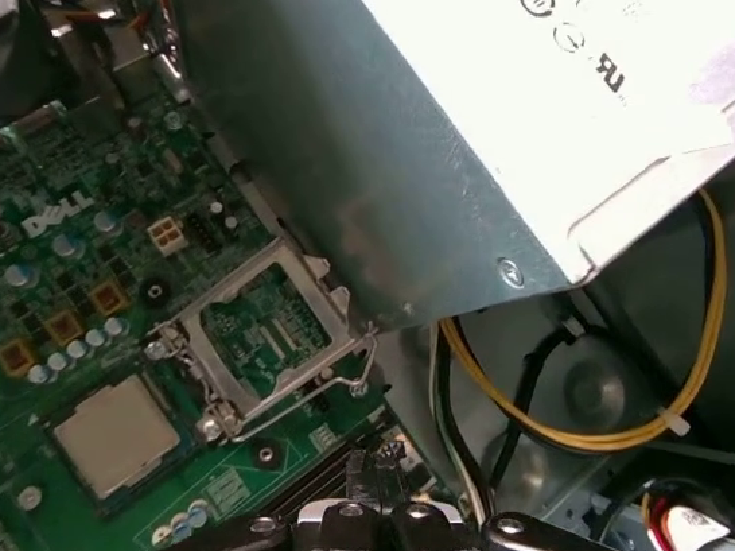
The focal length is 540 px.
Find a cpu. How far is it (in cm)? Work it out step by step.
Pixel: (113, 431)
Opposite edges: (73, 465), (162, 407)
Apparent span = sqrt((162 - 73)^2 + (465 - 407)^2) = 106 px
Real span: about 3.5 cm
Depth = focal length * real span / apparent span = 540 * 3.5 / 106 = 17.8 cm
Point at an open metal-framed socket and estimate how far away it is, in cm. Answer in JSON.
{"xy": [268, 325], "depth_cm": 21.1}
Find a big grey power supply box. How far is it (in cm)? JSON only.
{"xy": [517, 68], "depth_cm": 8.6}
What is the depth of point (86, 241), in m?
0.205
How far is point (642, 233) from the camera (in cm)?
8.4
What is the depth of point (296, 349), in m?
0.211
